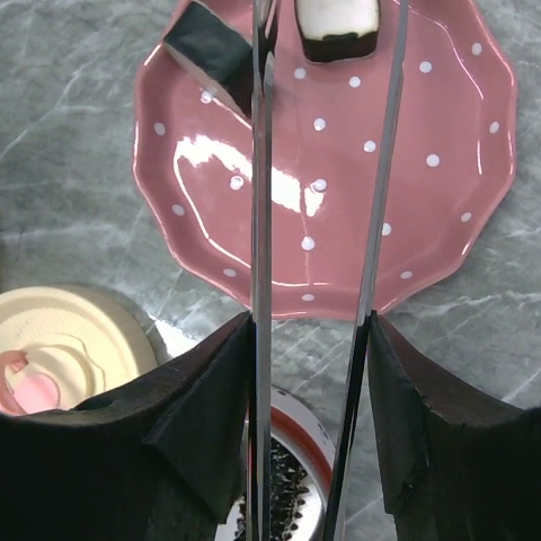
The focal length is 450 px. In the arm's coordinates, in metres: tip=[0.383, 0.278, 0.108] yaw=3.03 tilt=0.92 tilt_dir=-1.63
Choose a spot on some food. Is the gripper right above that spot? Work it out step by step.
Food: at (337, 28)
Where the gripper would land: (327, 311)
Offset right in the image ≈ 0.007 m
Offset up in the image ≈ 0.137 m
Image right, in the arm's axes = (cos(yaw), sin(yaw)) = (cos(3.03), sin(3.03)) = (-0.994, 0.111)
Image up, in the arm's axes = (-sin(yaw), cos(yaw)) = (-0.111, -0.994)
Move = offset right × image right + offset up × image up = 0.007 × (-0.994, 0.111) + 0.137 × (-0.111, -0.994) = (-0.022, -0.135) m
New position = tip + move = (0.383, 0.278) + (-0.022, -0.135) = (0.361, 0.143) m
Length of the move = √((-0.022)² + (-0.135)²) = 0.137 m
Lined up (within 0.02 m)? 0.137 ≥ 0.02, so no
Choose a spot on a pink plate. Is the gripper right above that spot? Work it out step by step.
Pink plate: at (453, 163)
Where the gripper would land: (327, 311)
Offset right in the image ≈ 0.065 m
Offset up in the image ≈ 0.076 m
Image right, in the arm's axes = (cos(yaw), sin(yaw)) = (cos(3.03), sin(3.03)) = (-0.994, 0.111)
Image up, in the arm's axes = (-sin(yaw), cos(yaw)) = (-0.111, -0.994)
Move = offset right × image right + offset up × image up = 0.065 × (-0.994, 0.111) + 0.076 × (-0.111, -0.994) = (-0.073, -0.068) m
New position = tip + move = (0.383, 0.278) + (-0.073, -0.068) = (0.310, 0.210) m
Length of the move = √((-0.073)² + (-0.068)²) = 0.100 m
Lined up (within 0.02 m)? 0.100 ≥ 0.02, so no
